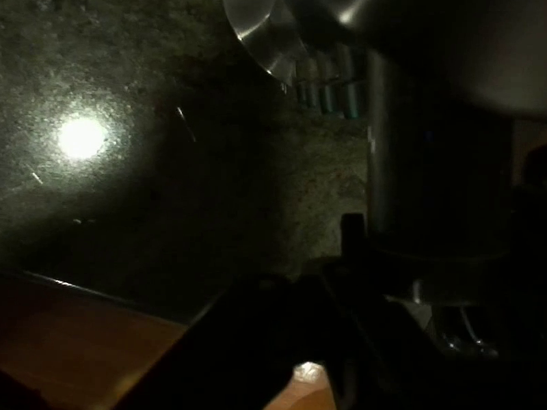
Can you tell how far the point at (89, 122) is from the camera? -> 16.9 in.
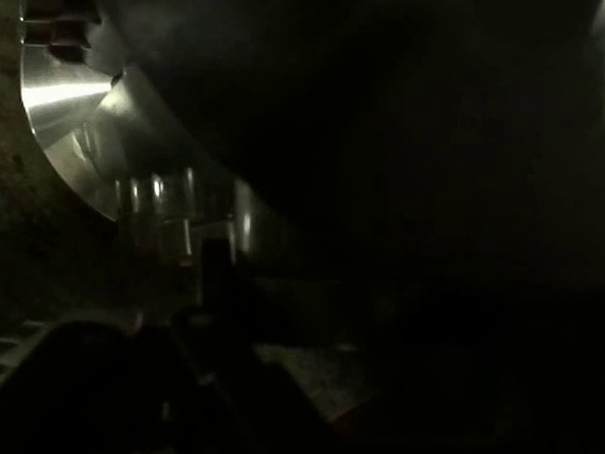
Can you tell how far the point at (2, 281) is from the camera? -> 16.1 in.
